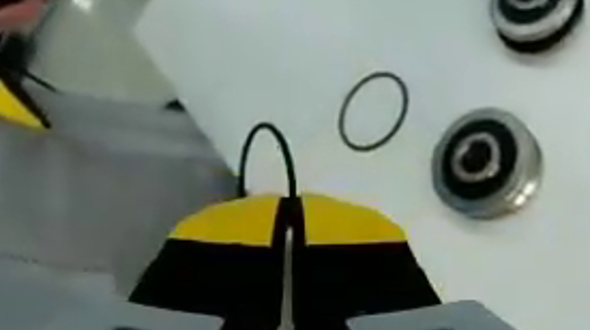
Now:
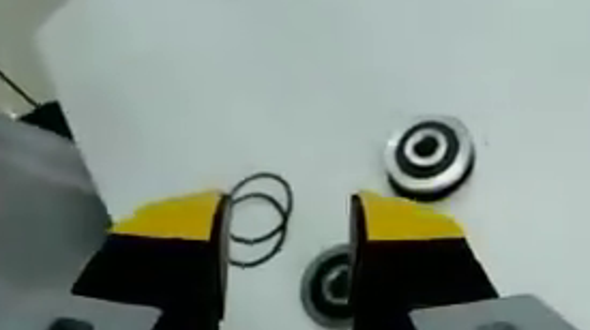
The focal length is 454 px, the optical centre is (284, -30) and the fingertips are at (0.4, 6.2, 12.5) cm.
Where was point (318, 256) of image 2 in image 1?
[447, 131]
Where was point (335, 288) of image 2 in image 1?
[469, 162]
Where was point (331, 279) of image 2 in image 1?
[462, 154]
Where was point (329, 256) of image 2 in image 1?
[459, 127]
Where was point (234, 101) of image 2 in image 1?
[333, 18]
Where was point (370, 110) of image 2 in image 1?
out of view
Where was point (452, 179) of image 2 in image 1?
[564, 18]
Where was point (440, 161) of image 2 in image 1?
[546, 2]
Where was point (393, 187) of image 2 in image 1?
[504, 41]
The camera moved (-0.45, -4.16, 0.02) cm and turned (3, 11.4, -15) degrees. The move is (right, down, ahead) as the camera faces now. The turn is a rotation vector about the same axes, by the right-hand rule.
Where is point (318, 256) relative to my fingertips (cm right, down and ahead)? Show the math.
In image 1: (447, 131)
Lens distortion: too large to triangulate
Estimated depth ≈ 17.2 cm
Right of the camera ≈ 1.5 cm
Down from the camera ≈ 12.6 cm
From the fingertips = (right, down, depth) - fingertips = (1.5, 12.6, 17.2) - (0.4, 6.2, 12.5) = (1.1, 6.4, 4.7) cm
Would closing now pinch that exact spot? no
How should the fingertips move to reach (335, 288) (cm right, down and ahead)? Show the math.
In image 1: (469, 162)
Lens distortion: too large to triangulate
Estimated depth ≈ 15.5 cm
Right of the camera ≈ 2.1 cm
Down from the camera ≈ 13.3 cm
From the fingertips = (right, down, depth) - fingertips = (2.1, 13.3, 15.5) - (0.4, 6.2, 12.5) = (1.7, 7.1, 3.0) cm
Would closing now pinch that exact spot? no
